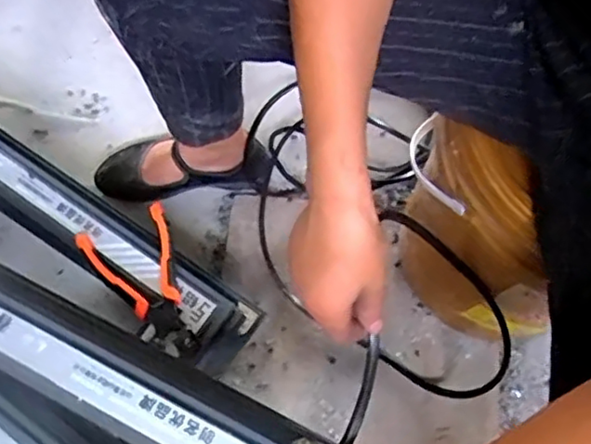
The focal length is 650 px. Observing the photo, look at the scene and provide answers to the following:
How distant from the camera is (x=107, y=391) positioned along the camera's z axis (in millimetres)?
470

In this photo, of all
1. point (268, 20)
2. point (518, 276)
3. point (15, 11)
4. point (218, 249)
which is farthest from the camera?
point (15, 11)

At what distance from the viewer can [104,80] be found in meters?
1.017

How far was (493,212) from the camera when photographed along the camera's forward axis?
0.568 m

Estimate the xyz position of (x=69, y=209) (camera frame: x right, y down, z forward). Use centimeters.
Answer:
(-23.9, -1.3, 68.1)

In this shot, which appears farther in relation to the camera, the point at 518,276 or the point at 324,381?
the point at 324,381

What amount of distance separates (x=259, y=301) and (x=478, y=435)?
330mm

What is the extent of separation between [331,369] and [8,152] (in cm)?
47.5

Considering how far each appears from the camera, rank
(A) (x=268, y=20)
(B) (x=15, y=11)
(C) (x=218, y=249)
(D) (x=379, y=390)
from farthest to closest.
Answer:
(B) (x=15, y=11)
(C) (x=218, y=249)
(D) (x=379, y=390)
(A) (x=268, y=20)

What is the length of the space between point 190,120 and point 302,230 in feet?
0.983

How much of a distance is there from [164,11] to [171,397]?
29.4 centimetres

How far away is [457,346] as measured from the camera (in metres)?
0.863

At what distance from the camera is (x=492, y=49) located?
49.2 centimetres

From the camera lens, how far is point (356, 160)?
431mm

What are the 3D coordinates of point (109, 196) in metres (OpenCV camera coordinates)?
(-0.268, -0.037, 0.924)

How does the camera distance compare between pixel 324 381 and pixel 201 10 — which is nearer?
pixel 201 10

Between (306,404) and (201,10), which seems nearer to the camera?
(201,10)

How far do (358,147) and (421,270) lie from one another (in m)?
0.449

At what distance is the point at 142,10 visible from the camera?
19.71 inches

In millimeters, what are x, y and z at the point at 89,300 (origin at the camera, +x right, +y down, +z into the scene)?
(-291, 111, 909)

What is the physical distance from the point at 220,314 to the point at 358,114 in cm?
30.1

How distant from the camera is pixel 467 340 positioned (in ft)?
2.840

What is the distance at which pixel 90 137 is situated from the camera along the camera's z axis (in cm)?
97.5
